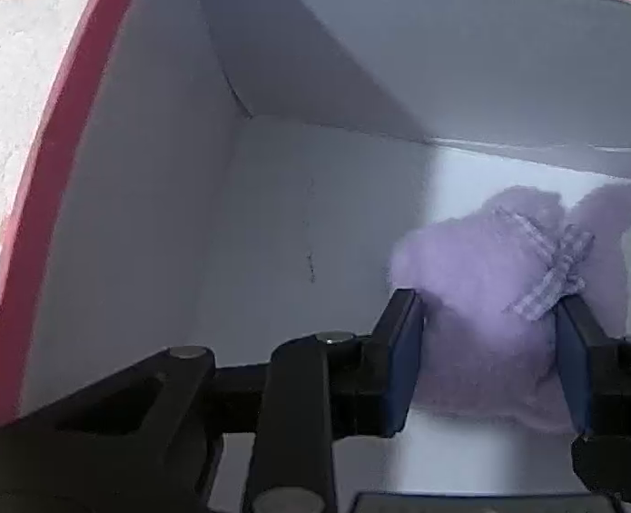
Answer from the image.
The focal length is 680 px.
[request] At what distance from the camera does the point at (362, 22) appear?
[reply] That's 14.1cm.
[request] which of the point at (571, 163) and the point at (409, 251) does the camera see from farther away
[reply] The point at (571, 163), I'd say.
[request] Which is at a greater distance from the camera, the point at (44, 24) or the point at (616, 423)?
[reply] The point at (44, 24), it's more distant.
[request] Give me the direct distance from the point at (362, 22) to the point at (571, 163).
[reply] Approximately 8.8cm.
